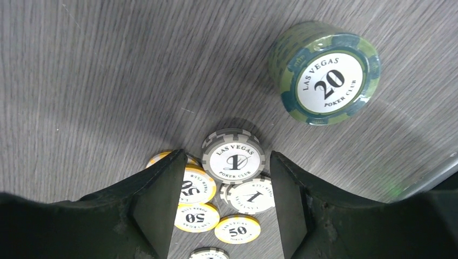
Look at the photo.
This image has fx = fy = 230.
In order to align with the white chip at <197, 216>, should the arm translate left or right? Answer: left
What's the camera depth reading for the white chip at <197, 216>? Round it. Answer: approximately 19 centimetres
